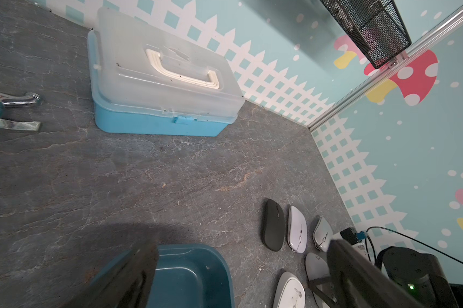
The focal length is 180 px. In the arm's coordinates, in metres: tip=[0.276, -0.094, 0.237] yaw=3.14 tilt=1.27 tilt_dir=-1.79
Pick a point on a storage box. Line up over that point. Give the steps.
Storage box: at (165, 87)
Going straight down, the gripper lands at: (137, 295)
Error right in the image ≈ -0.067 m (as if seen from straight overhead; perspective puts the point's pixel right of the landing spot)
Error up in the image ≈ 0.228 m
Image right, in the arm's axes = (cos(yaw), sin(yaw)) = (cos(3.14), sin(3.14)) = (-1.000, 0.002)
Image up, in the arm's axes = (-sin(yaw), cos(yaw)) = (-0.002, -1.000)
Move = error right · image right + error up · image up = -0.067 · (-1.000, 0.002) + 0.228 · (-0.002, -1.000) = (0.067, -0.228) m
Goal = tip + move = (0.276, -0.094) + (0.067, -0.228) = (0.343, -0.322) m
Distance to move = √(0.067² + (-0.228)²) = 0.238 m
Lined up already (within 0.02 m)? 0.238 ≥ 0.02, so no
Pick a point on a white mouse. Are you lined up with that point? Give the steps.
White mouse: at (297, 232)
Going straight down, the gripper lands at: (137, 295)
Error right in the image ≈ 0.318 m
Error up in the image ≈ 0.130 m
Image right, in the arm's axes = (cos(yaw), sin(yaw)) = (cos(3.14), sin(3.14)) = (-1.000, 0.002)
Image up, in the arm's axes = (-sin(yaw), cos(yaw)) = (-0.002, -1.000)
Move = error right · image right + error up · image up = 0.318 · (-1.000, 0.002) + 0.130 · (-0.002, -1.000) = (-0.318, -0.129) m
Goal = tip + move = (0.276, -0.094) + (-0.318, -0.129) = (-0.042, -0.223) m
Distance to move = √((-0.318)² + (-0.129)²) = 0.343 m
Lined up (within 0.02 m)? 0.343 ≥ 0.02, so no
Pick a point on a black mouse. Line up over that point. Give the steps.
Black mouse: at (273, 228)
Going straight down, the gripper lands at: (137, 295)
Error right in the image ≈ 0.239 m
Error up in the image ≈ 0.123 m
Image right, in the arm's axes = (cos(yaw), sin(yaw)) = (cos(3.14), sin(3.14)) = (-1.000, 0.002)
Image up, in the arm's axes = (-sin(yaw), cos(yaw)) = (-0.002, -1.000)
Move = error right · image right + error up · image up = 0.239 · (-1.000, 0.002) + 0.123 · (-0.002, -1.000) = (-0.239, -0.123) m
Goal = tip + move = (0.276, -0.094) + (-0.239, -0.123) = (0.037, -0.217) m
Distance to move = √((-0.239)² + (-0.123)²) = 0.269 m
Lined up already (within 0.02 m)? 0.269 ≥ 0.02, so no
